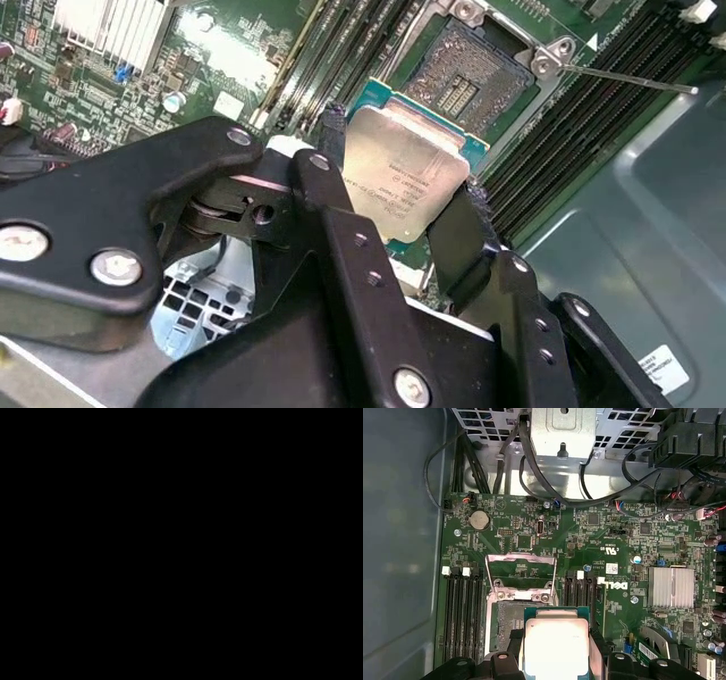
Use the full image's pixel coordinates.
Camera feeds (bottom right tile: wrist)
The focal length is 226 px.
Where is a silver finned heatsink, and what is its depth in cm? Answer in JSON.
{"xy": [671, 588], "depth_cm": 23.3}
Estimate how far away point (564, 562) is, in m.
0.243
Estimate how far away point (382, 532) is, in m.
0.152
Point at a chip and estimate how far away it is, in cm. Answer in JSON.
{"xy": [555, 646], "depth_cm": 14.8}
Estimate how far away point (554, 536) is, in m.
0.244
